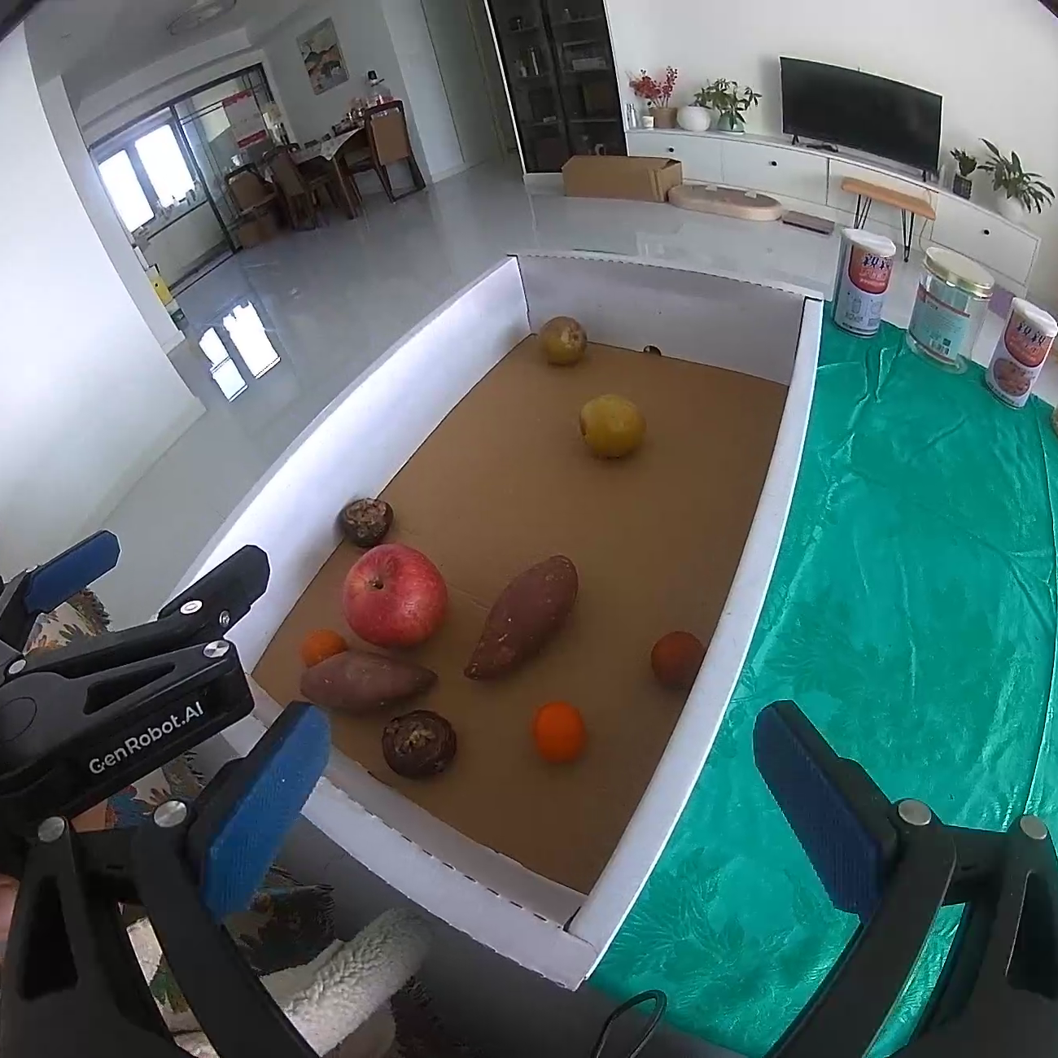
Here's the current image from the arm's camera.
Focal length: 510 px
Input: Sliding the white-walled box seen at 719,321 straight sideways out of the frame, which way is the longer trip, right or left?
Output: left
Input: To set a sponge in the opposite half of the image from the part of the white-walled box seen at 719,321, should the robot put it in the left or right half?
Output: left
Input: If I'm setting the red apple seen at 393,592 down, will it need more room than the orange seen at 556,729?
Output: yes
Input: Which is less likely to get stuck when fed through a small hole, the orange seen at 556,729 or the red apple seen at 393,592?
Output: the orange
